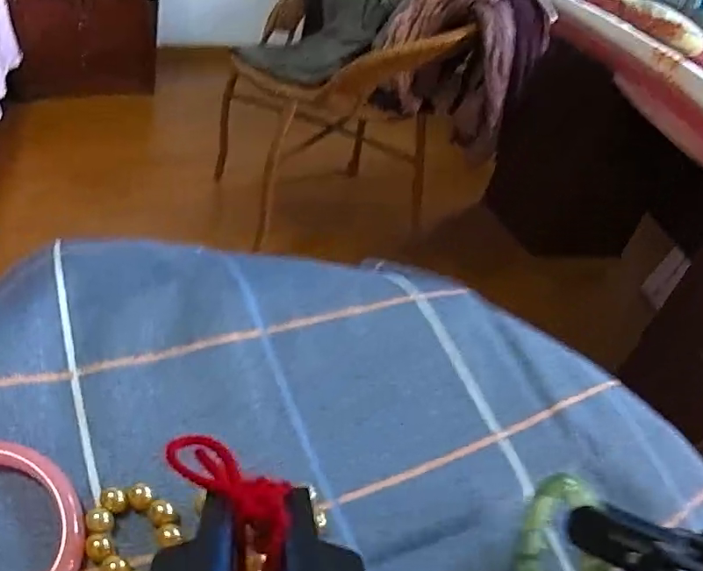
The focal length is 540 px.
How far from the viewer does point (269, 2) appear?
82.59 inches

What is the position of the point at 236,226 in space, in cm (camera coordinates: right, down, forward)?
(-28.5, -15.1, 132.9)

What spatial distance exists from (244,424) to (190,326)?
0.194 feet

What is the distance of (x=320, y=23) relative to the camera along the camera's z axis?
129.7 cm

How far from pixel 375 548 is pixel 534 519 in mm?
73

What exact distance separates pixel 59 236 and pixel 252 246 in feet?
1.568

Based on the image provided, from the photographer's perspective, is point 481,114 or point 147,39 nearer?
point 481,114

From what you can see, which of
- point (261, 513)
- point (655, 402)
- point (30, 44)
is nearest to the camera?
point (261, 513)

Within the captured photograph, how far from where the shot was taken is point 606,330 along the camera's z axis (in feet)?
4.684

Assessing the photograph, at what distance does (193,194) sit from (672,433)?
1.314 meters

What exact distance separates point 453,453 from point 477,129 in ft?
2.961

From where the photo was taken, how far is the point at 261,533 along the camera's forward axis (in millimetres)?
105

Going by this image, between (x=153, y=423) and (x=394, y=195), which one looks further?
(x=394, y=195)

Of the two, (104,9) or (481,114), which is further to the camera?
(104,9)

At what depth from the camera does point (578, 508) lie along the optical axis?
0.206m

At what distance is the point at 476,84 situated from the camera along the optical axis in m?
0.991

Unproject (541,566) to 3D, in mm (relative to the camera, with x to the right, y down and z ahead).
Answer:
(88, 117, 202)

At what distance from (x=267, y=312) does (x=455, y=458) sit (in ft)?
0.388

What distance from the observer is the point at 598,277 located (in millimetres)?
1622

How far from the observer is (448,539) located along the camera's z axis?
0.210 metres

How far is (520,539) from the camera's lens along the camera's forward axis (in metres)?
0.211

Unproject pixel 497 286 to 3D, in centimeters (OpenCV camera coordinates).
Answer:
(39.3, -0.6, 141.5)

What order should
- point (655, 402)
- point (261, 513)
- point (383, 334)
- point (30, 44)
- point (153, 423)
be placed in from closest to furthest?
point (261, 513)
point (153, 423)
point (383, 334)
point (655, 402)
point (30, 44)
